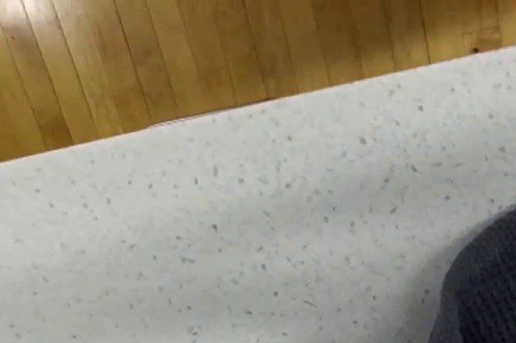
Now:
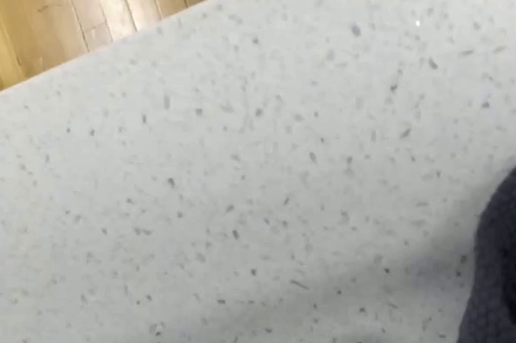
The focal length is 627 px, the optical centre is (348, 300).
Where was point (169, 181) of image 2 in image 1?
[213, 226]
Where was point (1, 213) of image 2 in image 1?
[61, 238]
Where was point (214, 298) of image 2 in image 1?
[243, 310]
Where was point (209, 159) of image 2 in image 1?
[246, 214]
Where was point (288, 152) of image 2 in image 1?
[308, 214]
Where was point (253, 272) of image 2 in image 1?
[275, 293]
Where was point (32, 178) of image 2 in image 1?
[92, 214]
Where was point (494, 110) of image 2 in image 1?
[453, 201]
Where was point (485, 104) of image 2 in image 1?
[447, 197]
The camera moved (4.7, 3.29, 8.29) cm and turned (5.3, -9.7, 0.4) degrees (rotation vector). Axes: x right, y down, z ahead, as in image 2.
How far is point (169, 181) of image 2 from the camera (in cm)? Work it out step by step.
In image 1: (213, 226)
Lens distortion: small
With the camera's turn undone = (213, 226) rotated by (-5.3, 9.7, -0.4) degrees = (321, 286)
Disparity in x = 321 - 169 = 152 px
Pixels from centre = 321 - 348 = -27 px
Depth = (focal length × move right - pixels from centre × move ahead) / disparity = (627 × 4.7 - (-27) × 8.29) / 152 = (2946.9 - (-223.83)) / 152 = 3170.73 / 152 = 20.9 cm
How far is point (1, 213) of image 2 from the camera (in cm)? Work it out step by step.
In image 1: (61, 238)
Lens distortion: small
With the camera's turn undone = (61, 238) rotated by (-5.3, 9.7, -0.4) degrees = (182, 300)
Disparity in x = 182 - 1 = 181 px
Pixels from centre = 182 - 348 = -166 px
Depth = (focal length × move right - pixels from centre × move ahead) / disparity = (627 × 4.7 - (-166) × 8.29) / 181 = (2946.9 - (-1376.14)) / 181 = 4323.04 / 181 = 23.9 cm
